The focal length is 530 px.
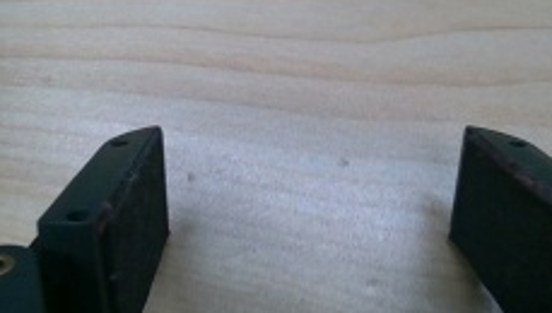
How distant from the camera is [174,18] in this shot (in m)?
0.135

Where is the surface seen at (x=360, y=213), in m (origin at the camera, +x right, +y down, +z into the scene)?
(0.017, 0.012, 0.109)

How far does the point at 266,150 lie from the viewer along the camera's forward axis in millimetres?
116

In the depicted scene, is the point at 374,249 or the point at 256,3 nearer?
the point at 374,249

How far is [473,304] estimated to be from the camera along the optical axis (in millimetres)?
100

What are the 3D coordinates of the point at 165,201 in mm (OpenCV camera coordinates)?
(-22, 9, 103)

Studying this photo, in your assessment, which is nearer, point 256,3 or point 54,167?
point 54,167

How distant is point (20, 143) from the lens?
11.8cm

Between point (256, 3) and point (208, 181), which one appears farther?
point (256, 3)

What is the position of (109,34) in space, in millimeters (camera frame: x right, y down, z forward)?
(-42, -31, 132)

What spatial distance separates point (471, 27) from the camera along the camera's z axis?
0.132 meters

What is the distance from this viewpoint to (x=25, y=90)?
125mm

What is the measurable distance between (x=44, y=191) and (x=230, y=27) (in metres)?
0.059

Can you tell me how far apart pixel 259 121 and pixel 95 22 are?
53 millimetres

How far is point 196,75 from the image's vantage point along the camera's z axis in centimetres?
12.6

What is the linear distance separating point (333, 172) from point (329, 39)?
1.45 inches

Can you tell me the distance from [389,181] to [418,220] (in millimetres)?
10

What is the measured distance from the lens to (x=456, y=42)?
130mm

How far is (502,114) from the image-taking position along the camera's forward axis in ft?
0.393

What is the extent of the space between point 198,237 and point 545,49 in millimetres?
95
